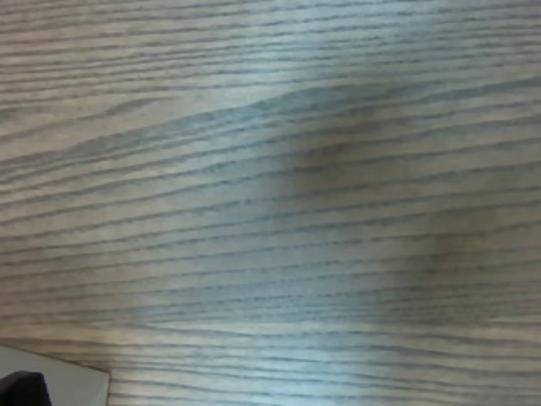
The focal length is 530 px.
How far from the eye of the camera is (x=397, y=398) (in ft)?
0.913

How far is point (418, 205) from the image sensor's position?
9.87 inches

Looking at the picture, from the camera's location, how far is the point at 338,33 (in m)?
0.236

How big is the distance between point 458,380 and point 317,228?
0.364ft

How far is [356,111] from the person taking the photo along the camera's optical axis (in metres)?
0.244

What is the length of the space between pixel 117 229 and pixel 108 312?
4.9 cm

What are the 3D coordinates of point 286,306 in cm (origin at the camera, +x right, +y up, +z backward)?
(0.9, -5.4, -27.4)

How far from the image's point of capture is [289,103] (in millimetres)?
247

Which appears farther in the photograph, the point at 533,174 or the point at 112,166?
the point at 112,166

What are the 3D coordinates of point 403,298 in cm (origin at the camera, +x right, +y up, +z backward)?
(6.8, -4.8, -26.4)

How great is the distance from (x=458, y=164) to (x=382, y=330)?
0.305 feet

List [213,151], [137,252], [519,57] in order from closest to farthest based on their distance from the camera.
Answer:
[519,57], [213,151], [137,252]

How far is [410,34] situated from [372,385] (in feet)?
0.586

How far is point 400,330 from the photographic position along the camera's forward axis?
0.268 metres

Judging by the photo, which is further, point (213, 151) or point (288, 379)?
point (288, 379)

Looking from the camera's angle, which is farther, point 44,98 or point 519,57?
point 44,98

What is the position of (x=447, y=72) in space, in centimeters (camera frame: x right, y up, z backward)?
(8.0, 5.9, -23.3)

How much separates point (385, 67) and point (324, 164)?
2.08 inches

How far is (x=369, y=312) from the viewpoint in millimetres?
268

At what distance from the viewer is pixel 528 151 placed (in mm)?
237

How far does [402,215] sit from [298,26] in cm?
10.1

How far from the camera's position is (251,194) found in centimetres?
26.1

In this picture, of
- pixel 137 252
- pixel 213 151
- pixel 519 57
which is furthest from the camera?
pixel 137 252
